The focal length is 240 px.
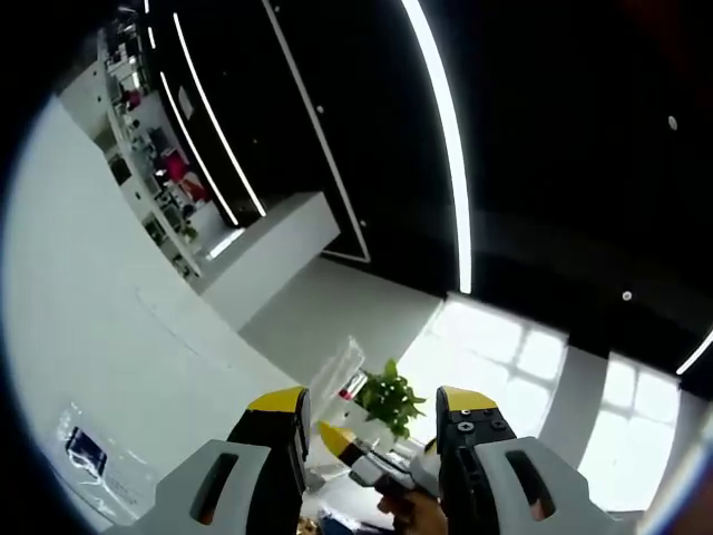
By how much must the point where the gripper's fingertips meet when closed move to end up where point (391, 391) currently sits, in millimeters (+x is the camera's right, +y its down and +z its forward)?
(99, 400, 752)

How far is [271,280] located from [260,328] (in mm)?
831

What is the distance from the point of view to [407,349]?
2532 mm

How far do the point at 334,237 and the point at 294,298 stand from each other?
109.5cm

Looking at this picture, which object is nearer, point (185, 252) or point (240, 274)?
point (185, 252)

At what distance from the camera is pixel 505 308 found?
8.454 feet

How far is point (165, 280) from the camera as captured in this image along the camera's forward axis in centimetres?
41.5

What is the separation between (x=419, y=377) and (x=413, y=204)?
6.056 ft

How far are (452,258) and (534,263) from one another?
95.4cm

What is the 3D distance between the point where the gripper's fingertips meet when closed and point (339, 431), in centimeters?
15.7

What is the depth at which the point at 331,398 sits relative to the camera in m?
0.271

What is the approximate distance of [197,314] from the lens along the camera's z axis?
501 millimetres

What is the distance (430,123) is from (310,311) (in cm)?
271.5

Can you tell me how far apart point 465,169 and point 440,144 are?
47.0cm

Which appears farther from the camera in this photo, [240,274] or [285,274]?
[285,274]

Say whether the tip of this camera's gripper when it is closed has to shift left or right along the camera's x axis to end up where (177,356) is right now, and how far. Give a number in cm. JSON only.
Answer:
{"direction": "left", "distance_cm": 24.4}

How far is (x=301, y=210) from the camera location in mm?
2887

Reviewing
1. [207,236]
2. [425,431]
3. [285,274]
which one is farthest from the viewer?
[207,236]

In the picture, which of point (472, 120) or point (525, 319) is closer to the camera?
point (472, 120)

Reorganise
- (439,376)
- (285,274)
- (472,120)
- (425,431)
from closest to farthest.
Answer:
(472,120) < (425,431) < (439,376) < (285,274)

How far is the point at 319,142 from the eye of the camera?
2.480 meters

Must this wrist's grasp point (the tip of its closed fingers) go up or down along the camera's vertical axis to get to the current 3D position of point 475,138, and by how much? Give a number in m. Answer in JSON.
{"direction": "up", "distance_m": 1.221}

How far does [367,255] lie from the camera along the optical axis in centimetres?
341.5

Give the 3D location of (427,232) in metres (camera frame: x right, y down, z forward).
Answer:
(0.673, -0.543, 2.577)

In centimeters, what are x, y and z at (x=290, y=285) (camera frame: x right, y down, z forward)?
(-123.6, 8.8, 362.0)

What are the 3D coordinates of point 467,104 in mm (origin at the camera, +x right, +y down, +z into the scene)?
(790, -1397, 1357)

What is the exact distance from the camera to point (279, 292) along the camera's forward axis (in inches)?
140.27
